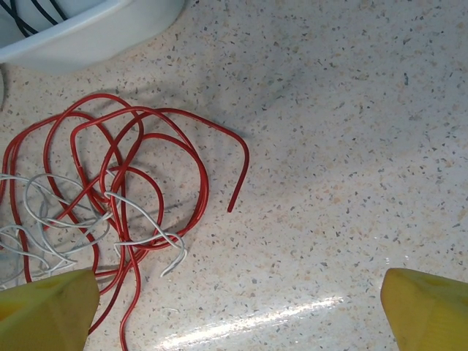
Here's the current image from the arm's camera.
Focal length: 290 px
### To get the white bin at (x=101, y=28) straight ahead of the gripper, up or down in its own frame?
Up

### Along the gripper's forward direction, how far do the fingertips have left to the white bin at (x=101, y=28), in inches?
4.5 inches

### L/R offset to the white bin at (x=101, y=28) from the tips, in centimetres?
Left: 7.9 centimetres

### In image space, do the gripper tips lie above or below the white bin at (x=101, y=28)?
Below

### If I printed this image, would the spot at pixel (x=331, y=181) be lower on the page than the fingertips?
No

